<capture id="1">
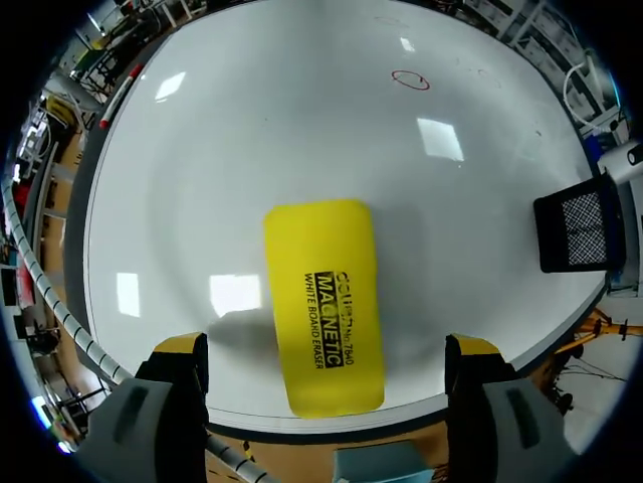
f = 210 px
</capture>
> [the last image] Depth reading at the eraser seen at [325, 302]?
approximately 9.0 cm
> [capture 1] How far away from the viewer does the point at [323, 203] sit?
approximately 9.5 cm
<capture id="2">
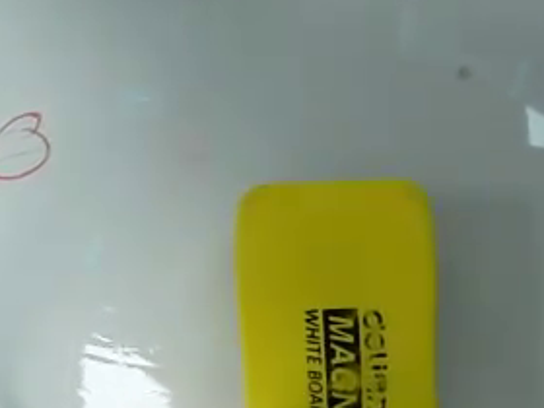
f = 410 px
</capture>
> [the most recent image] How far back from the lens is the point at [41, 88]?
approximately 16.4 cm
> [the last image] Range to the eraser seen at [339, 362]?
approximately 8.1 cm
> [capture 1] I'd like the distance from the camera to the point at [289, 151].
approximately 12.6 cm
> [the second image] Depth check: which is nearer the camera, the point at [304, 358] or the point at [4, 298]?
the point at [304, 358]
